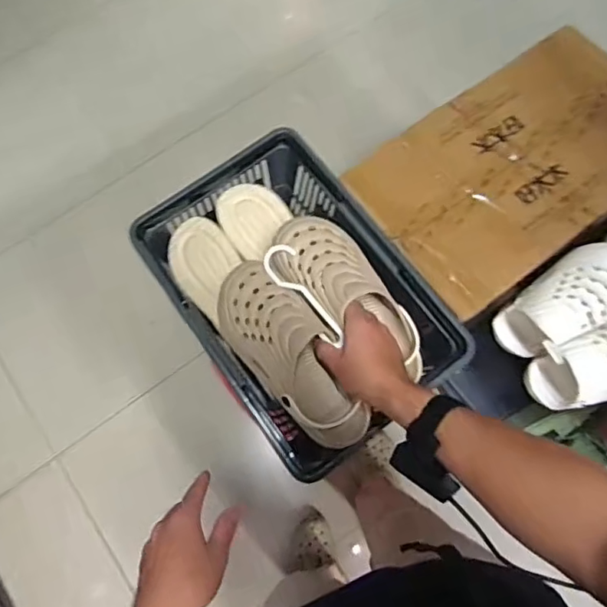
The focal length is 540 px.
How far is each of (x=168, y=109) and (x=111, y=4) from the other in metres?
0.427

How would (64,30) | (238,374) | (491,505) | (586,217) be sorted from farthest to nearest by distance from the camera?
(64,30)
(586,217)
(238,374)
(491,505)

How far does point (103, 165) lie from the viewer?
202.2cm

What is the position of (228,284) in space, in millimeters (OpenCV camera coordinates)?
(-100, -25, 701)

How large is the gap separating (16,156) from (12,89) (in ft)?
0.770

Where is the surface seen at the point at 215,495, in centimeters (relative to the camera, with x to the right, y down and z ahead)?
(-23.7, 51.2, 146.2)

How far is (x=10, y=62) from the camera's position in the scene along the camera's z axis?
1828mm

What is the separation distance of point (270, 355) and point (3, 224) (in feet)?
5.369

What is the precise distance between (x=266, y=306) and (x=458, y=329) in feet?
1.016

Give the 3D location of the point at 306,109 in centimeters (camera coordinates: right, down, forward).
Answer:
(0.9, -76.5, 208.2)

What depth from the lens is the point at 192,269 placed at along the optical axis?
2.881ft

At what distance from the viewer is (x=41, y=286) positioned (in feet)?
4.971

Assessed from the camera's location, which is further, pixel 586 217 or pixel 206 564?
pixel 586 217

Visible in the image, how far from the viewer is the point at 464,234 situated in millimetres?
893

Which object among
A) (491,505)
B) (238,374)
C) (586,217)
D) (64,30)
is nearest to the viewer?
(491,505)

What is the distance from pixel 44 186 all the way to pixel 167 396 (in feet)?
3.287

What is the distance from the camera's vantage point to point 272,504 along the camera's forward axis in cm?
144.5

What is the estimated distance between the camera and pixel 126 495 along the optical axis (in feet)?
4.845

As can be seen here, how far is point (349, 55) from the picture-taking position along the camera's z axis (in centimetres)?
195.4

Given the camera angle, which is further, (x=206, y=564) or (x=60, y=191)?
(x=60, y=191)

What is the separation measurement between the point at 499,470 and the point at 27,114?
1.983m

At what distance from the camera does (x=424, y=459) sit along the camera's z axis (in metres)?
0.555

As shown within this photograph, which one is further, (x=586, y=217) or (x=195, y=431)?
(x=195, y=431)
